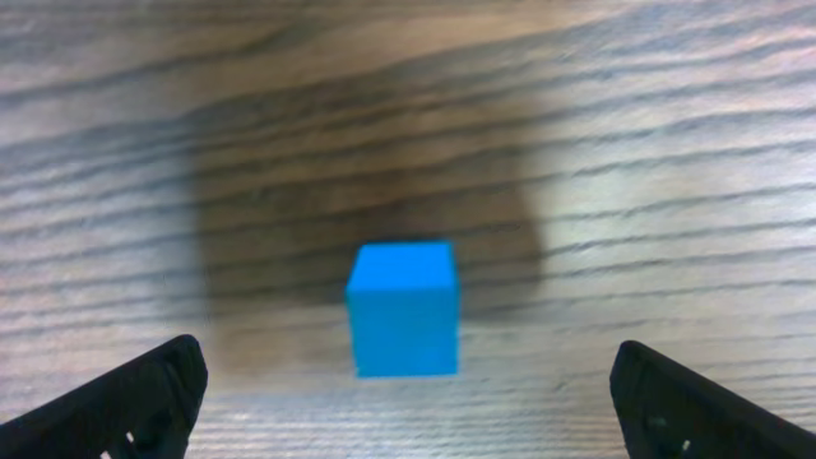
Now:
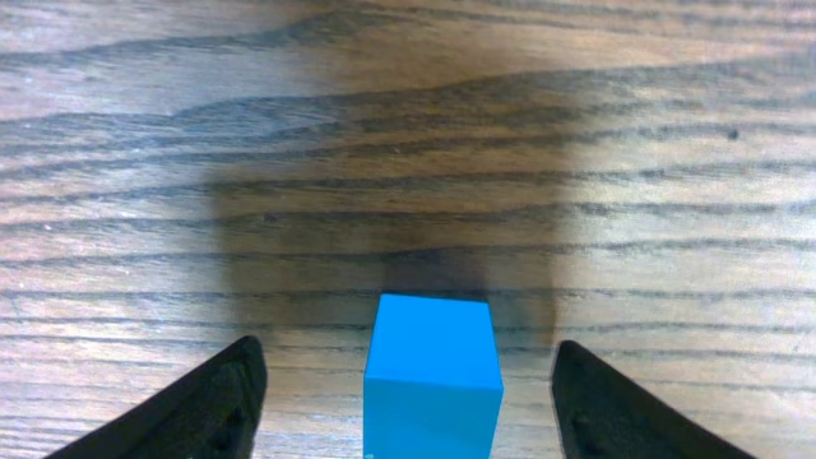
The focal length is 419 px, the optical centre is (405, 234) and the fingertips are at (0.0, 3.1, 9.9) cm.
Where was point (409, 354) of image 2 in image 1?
[385, 276]
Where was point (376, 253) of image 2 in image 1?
[354, 210]
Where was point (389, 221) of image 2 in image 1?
[360, 181]
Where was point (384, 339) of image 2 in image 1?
[365, 269]
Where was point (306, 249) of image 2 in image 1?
[297, 214]
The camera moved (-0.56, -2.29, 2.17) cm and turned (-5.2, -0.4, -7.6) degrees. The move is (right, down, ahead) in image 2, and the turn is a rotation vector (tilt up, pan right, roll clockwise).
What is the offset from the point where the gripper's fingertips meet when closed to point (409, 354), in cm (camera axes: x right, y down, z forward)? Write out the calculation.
Match in image 1: (385, 276)
Lens distortion: small
With the camera's turn undone = (385, 276) rotated by (5.2, 0.4, 7.6) degrees = (385, 235)
Disparity in y = 235 - 354 = -119 px
Pixels from centre = 235 - 234 = 1 px
Depth = (focal length × move down - pixels from centre × move ahead) / disparity = (419 × (-2.29) - 1 × 2.17) / (-119) = (-959.51 - 2.17) / (-119) = -961.68 / (-119) = 8.1 cm
Right of the camera = (x - centre x) × depth / focal length = (409 - 405) × 8.1 / 419 = 0.1 cm
Down from the camera = (y - centre y) × depth / focal length = (354 - 234) × 8.1 / 419 = 2.3 cm
From the fingertips = (right, down, depth) - fingertips = (0.1, 2.3, 8.1) - (0.0, 3.1, 9.9) = (0.1, -0.8, -1.8) cm
Between the fingers? maybe
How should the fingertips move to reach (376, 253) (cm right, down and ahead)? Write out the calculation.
Match in image 1: (354, 210)
Lens distortion: small
With the camera's turn undone = (354, 210) rotated by (5.2, 0.4, 7.6) degrees = (363, 165)
Disparity in y = 165 - 253 = -88 px
Pixels from centre = 165 - 234 = -69 px
Depth = (focal length × move down - pixels from centre × move ahead) / disparity = (419 × (-2.29) - (-69) × 2.17) / (-88) = (-959.51 - (-149.73)) / (-88) = -809.78 / (-88) = 9.2 cm
Right of the camera = (x - centre x) × depth / focal length = (376 - 405) × 9.2 / 419 = -0.6 cm
Down from the camera = (y - centre y) × depth / focal length = (253 - 234) × 9.2 / 419 = 0.4 cm
From the fingertips = (right, down, depth) - fingertips = (-0.6, 0.4, 9.2) - (0.0, 3.1, 9.9) = (-0.6, -2.7, -0.7) cm
Between the fingers? no
